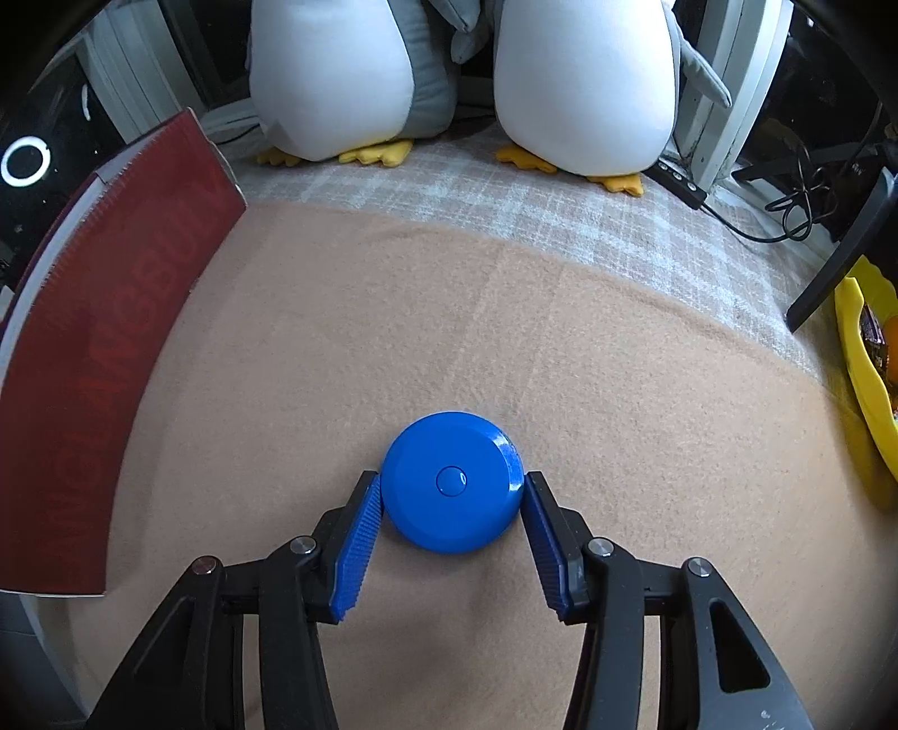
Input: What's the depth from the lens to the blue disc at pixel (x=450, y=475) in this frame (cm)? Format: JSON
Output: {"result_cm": 11.3}
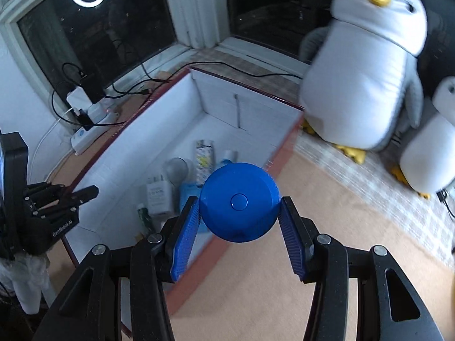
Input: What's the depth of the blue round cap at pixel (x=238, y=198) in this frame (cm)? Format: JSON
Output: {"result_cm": 11.2}
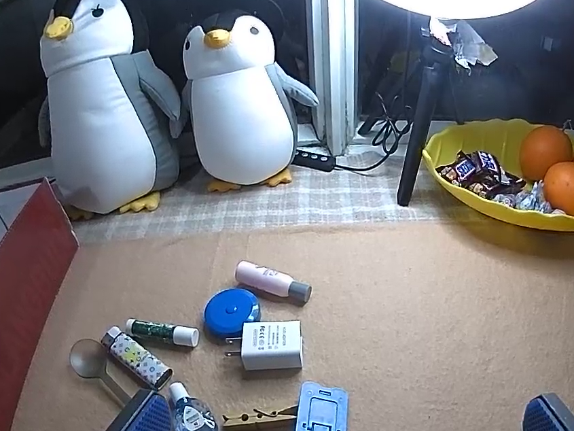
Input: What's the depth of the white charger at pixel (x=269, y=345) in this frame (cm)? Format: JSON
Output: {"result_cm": 32.1}
